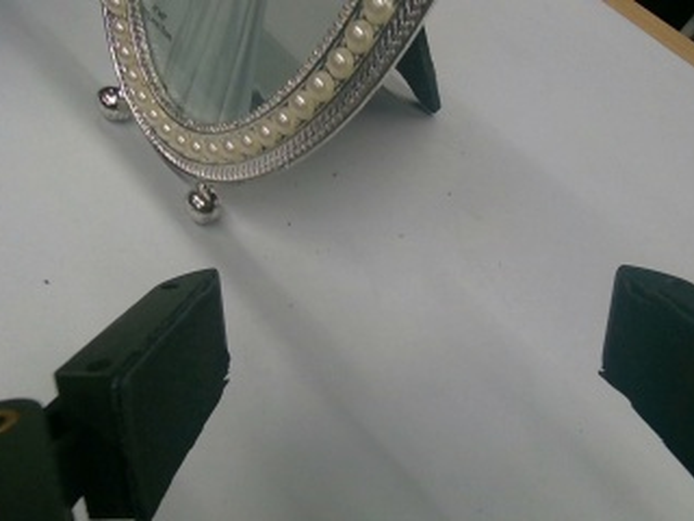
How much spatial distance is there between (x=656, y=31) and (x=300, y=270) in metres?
0.394

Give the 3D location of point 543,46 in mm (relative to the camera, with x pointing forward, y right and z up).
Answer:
(279, 120, 130)

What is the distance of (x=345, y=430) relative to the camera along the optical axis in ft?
0.451

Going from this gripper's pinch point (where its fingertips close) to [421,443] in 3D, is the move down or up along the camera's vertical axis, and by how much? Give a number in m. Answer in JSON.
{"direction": "down", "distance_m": 0.048}

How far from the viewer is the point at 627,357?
0.279ft

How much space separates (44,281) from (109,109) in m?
0.068

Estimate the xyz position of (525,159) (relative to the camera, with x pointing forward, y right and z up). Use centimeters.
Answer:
(21.9, 8.5, 4.8)

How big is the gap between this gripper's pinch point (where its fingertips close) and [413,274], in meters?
0.060

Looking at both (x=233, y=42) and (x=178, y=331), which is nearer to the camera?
(x=178, y=331)

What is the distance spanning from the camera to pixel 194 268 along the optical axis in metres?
0.154

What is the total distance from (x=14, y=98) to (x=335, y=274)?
0.430 ft

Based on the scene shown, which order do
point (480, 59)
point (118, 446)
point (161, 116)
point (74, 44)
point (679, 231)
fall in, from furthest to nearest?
1. point (480, 59)
2. point (679, 231)
3. point (74, 44)
4. point (161, 116)
5. point (118, 446)

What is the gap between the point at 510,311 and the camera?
0.564ft

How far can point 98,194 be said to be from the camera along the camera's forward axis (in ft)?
0.529

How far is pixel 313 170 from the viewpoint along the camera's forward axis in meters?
0.187

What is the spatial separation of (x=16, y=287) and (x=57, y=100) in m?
0.078

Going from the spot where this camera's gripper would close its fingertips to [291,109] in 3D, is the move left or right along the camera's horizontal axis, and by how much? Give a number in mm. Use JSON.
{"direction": "left", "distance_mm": 30}

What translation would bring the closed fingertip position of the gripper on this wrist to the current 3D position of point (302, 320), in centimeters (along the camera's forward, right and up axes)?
(4.1, -2.9, -1.3)

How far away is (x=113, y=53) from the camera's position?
0.165 meters

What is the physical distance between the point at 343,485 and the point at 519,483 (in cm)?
5.5

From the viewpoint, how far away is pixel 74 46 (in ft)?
0.637

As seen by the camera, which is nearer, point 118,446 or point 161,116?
point 118,446

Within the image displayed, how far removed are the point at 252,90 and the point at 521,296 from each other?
0.393 feet

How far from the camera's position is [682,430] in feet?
0.239

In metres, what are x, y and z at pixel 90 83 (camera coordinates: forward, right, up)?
(0.186, -0.098, 0.068)

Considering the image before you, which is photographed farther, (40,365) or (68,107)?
(68,107)

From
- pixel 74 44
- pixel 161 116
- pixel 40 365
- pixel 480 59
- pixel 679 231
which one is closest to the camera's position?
pixel 40 365
